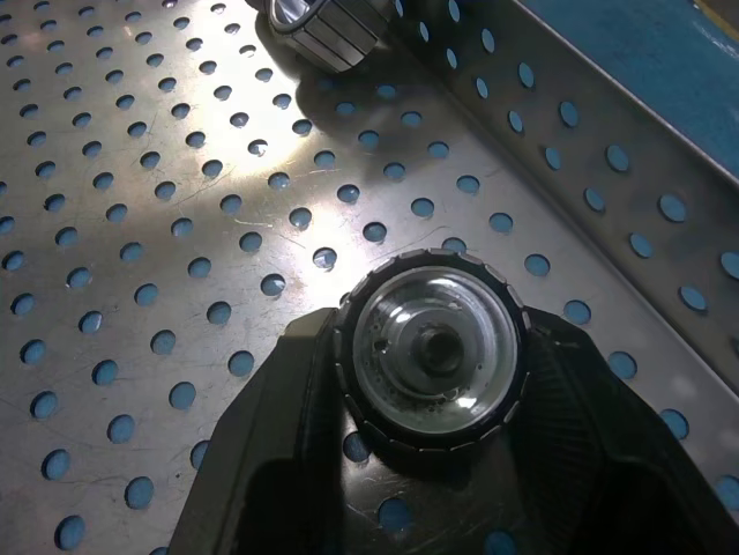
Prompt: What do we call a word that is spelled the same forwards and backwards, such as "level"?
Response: It is called a palindrome.

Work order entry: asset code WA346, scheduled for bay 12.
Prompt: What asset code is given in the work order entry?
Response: The asset code is WA346.

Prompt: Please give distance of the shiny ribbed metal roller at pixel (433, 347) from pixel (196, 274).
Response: Somewhere around 6.7 cm.

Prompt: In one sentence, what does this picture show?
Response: It shows a black gripper holding a round, ridged object with a shiny face above a perforated metal tray, with another ribbed object lying near the top.

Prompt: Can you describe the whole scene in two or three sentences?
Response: A dark two-fingered gripper holds a round object with a ridged dark rim and a shiny, recessed metallic face. Below it is a scratched metal sheet full of round holes, with a raised perforated side on the right. Another ribbed, shiny cylindrical object lies near the top, and a blue surface is visible beyond the metal edge.

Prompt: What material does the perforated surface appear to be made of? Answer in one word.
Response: Metal

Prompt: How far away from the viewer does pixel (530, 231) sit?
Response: Somewhere near 12.0 cm.

